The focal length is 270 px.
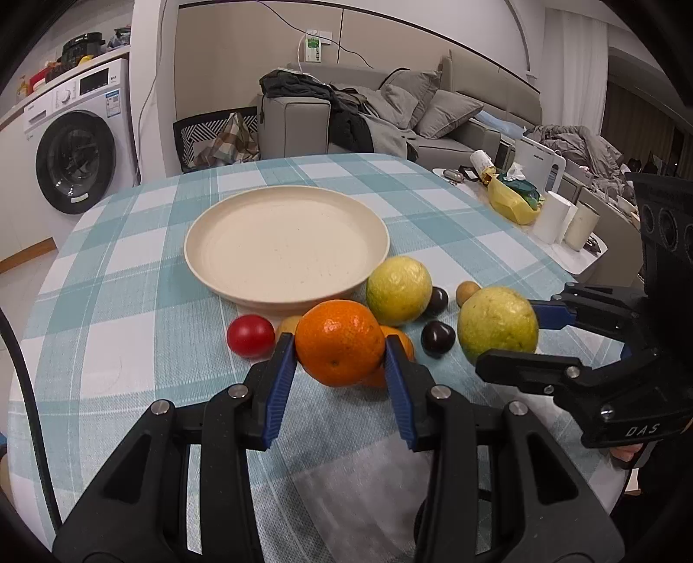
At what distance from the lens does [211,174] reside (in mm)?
450

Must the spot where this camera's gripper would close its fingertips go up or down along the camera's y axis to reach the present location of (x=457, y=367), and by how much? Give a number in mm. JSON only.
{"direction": "down", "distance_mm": 40}

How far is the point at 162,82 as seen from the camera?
1.003 m

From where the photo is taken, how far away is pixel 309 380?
0.176 meters

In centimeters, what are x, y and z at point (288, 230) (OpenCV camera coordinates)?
(-6.0, -4.8, 30.5)

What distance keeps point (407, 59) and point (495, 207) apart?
6.198 ft

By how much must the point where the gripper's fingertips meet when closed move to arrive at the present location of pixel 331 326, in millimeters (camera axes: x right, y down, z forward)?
(-2, -17, -45)

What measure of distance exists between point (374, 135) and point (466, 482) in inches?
51.42

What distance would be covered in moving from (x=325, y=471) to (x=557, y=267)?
1.321 ft

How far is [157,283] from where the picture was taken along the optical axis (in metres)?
0.230

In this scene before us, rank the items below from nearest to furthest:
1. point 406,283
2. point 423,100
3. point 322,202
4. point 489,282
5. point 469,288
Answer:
point 406,283 → point 469,288 → point 489,282 → point 322,202 → point 423,100

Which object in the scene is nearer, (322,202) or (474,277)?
(474,277)

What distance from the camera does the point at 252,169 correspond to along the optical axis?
0.465m

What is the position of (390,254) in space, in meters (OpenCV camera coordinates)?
(0.054, -0.019, 0.281)

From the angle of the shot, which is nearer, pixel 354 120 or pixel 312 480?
pixel 312 480

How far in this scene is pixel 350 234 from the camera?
0.305 m

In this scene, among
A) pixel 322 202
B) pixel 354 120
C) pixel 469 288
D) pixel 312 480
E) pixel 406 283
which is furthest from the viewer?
pixel 354 120

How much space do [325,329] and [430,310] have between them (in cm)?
15.5

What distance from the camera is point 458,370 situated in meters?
0.183

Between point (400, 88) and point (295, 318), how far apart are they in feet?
5.369

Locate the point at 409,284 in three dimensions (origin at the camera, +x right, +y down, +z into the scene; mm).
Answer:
(50, 9, 189)

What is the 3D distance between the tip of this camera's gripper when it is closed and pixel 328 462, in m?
0.082

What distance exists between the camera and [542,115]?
2271 millimetres

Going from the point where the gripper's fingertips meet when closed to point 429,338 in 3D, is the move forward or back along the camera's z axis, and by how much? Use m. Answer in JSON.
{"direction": "forward", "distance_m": 0.060}

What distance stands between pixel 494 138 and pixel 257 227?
1.807m

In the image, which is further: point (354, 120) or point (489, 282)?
point (354, 120)

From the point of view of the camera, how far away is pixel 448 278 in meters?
0.259
